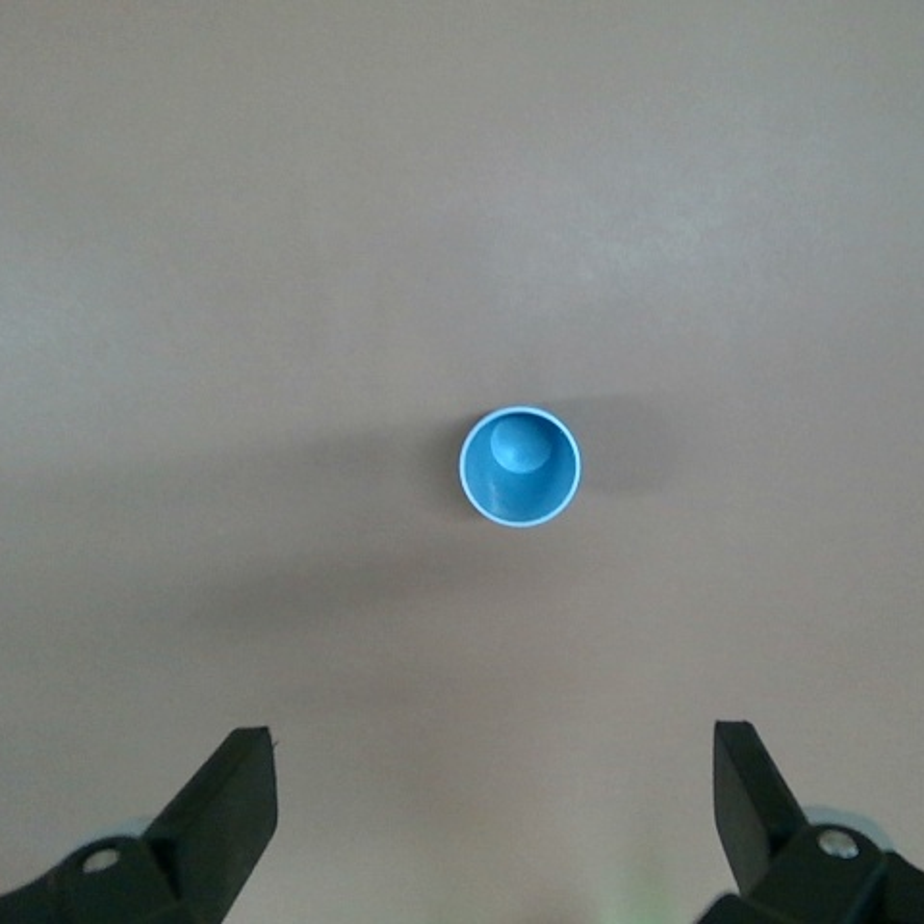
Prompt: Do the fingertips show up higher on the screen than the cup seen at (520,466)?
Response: No.

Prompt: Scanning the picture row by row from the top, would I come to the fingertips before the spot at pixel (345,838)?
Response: Yes.

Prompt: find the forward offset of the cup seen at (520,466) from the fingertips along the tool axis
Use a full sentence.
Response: Looking down the gripper's axis, the fingertips are behind the cup seen at (520,466) by 0.419 metres.

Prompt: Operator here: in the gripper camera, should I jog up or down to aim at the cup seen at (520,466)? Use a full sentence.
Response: In the wrist camera image, pointing straight at the cup seen at (520,466) requires the gripper to move up.

